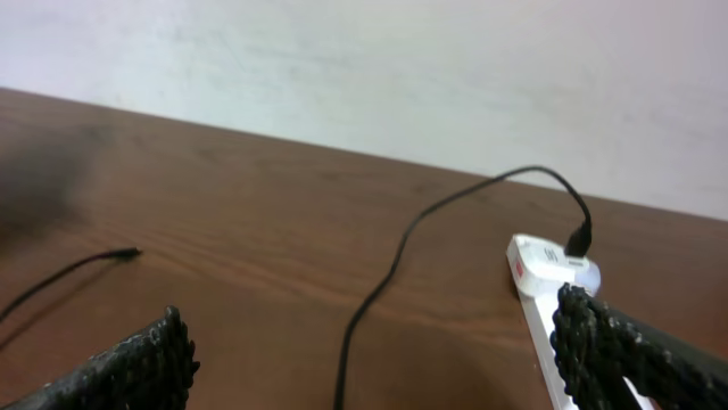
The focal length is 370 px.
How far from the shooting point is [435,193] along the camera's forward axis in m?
0.534

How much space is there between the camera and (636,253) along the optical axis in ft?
1.507

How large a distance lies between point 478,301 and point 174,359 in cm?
31.6

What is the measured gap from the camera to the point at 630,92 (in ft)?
1.656

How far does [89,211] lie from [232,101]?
0.294m

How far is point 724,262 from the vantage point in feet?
1.523

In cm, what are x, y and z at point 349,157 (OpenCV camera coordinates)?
(-1.8, -7.4, 60.5)

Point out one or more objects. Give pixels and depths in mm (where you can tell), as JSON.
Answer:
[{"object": "pale wall", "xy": [364, 68], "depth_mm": 554}, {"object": "socket", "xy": [544, 284], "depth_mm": 322}, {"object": "cable", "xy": [391, 275]}]

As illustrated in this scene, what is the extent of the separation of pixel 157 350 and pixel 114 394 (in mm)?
13

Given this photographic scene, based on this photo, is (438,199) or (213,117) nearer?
(438,199)

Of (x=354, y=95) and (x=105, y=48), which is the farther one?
(x=105, y=48)

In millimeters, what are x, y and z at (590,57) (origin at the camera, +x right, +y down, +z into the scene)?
(311, -196, 493)

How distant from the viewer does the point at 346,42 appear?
541 millimetres

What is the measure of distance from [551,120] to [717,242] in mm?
280

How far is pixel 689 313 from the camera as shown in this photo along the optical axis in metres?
0.374

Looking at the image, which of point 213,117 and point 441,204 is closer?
point 441,204

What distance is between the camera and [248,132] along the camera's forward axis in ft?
2.110

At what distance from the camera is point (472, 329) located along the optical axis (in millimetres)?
324
